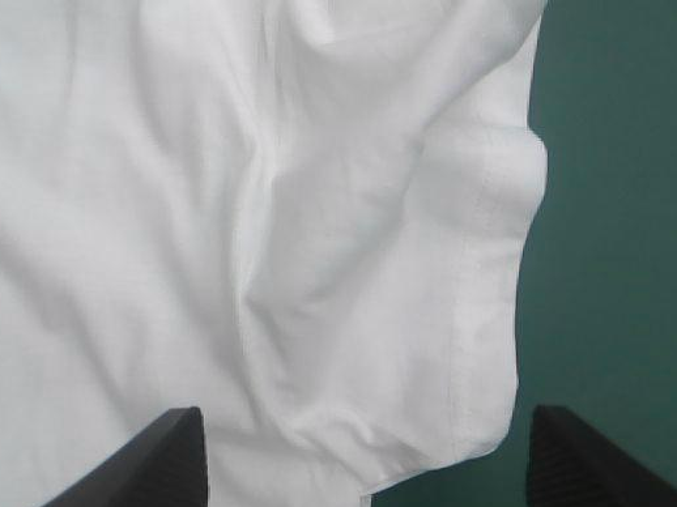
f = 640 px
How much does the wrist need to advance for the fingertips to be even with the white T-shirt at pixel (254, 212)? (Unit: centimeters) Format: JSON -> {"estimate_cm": 12.2}
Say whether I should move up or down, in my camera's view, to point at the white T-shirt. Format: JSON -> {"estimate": "up"}
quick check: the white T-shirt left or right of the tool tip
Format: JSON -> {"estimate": "left"}
